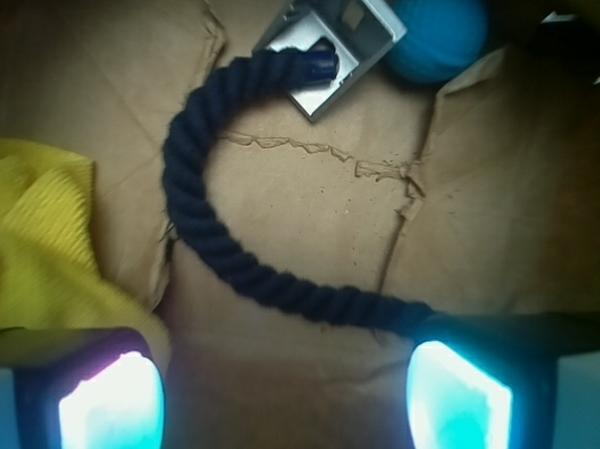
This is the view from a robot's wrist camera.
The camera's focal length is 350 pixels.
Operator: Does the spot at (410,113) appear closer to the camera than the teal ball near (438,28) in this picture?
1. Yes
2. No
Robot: 2
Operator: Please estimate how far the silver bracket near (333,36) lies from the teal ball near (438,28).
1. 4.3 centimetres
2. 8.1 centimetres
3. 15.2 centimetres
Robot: 1
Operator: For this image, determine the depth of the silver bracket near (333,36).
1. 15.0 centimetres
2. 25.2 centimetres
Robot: 1
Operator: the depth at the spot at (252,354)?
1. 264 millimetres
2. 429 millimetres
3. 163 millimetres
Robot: 3
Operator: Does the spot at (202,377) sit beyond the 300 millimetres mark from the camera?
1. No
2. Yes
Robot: 1
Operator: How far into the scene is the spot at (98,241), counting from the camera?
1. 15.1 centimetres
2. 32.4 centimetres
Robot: 1
